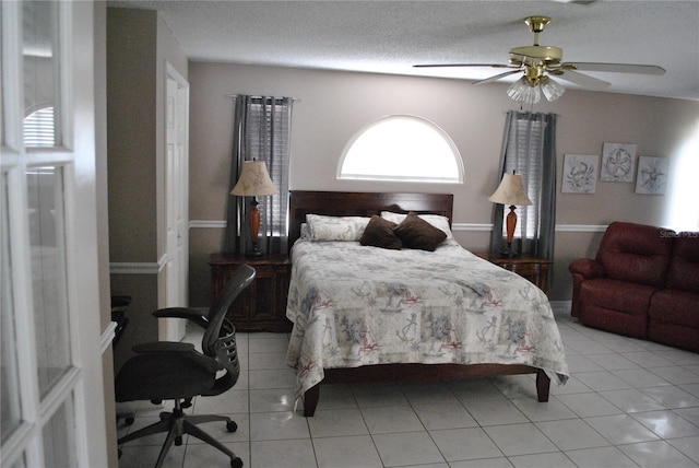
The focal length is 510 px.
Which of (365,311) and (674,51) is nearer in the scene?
(365,311)

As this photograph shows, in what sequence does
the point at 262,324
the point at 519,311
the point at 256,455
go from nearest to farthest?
the point at 256,455 < the point at 519,311 < the point at 262,324

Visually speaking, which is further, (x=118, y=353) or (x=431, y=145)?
(x=431, y=145)

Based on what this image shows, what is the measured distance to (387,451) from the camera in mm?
2736

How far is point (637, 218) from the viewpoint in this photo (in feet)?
19.1

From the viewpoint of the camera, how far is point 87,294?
45.4 inches

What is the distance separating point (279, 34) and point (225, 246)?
214 centimetres

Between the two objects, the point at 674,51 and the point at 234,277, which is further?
the point at 674,51

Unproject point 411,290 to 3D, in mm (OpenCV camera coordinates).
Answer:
(389, 355, 3189)

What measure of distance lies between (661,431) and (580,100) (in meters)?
3.62

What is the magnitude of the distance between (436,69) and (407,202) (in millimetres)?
1322

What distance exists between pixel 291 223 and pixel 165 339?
187 centimetres

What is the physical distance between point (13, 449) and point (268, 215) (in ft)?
13.5

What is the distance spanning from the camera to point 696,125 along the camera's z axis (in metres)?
5.81

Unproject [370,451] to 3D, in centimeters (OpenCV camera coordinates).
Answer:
(12, 117, 273)

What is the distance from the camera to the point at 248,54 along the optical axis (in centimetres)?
427

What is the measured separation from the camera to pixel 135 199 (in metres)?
3.07

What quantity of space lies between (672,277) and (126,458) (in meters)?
4.81

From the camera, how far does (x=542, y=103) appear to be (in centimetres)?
536

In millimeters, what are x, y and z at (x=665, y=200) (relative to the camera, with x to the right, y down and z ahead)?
(3676, -387, 5879)

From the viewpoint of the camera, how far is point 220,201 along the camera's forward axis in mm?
4871

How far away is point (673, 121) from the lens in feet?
18.8

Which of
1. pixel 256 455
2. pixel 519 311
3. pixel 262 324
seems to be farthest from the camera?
pixel 262 324
